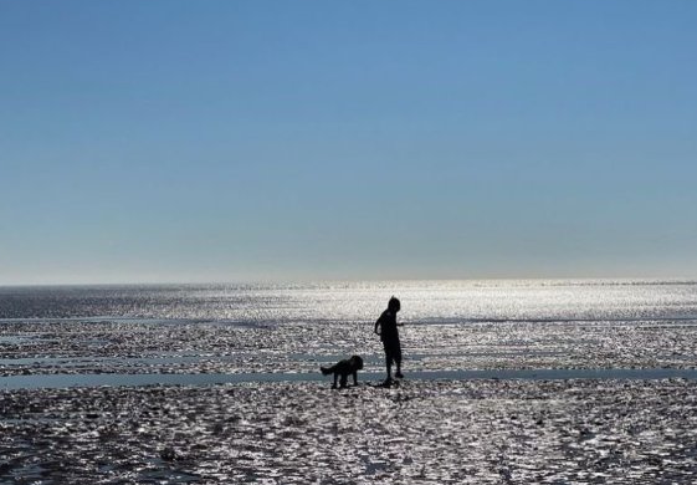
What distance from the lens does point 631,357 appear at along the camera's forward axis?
4065 cm

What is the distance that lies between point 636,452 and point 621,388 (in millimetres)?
11241

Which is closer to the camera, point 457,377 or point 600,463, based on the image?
point 600,463

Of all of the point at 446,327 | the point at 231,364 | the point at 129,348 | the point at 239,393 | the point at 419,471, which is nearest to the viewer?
the point at 419,471

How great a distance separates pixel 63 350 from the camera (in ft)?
169

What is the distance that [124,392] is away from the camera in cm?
2946

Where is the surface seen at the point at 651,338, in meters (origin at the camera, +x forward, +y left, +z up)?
(53.66, -15.99, -5.08)

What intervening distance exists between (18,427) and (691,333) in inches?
1764

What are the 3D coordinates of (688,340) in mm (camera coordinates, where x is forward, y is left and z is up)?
(51989, -17413, -4996)

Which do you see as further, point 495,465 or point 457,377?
point 457,377

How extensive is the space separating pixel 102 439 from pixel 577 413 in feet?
33.3

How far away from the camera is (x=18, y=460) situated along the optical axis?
1757cm

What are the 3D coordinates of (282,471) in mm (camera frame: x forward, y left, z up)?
(15973, 1018, -3556)

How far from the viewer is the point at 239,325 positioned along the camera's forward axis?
79435 millimetres

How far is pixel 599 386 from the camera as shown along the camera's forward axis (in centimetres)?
2903

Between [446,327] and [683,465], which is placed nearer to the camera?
[683,465]

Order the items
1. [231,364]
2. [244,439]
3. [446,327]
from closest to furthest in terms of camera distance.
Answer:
[244,439] < [231,364] < [446,327]

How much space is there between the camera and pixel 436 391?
2813cm

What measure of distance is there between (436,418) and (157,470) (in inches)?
298

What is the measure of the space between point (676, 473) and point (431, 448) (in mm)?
4390

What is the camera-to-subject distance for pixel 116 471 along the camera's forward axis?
53.7ft

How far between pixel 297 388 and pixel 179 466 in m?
13.0

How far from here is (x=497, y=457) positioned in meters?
16.9
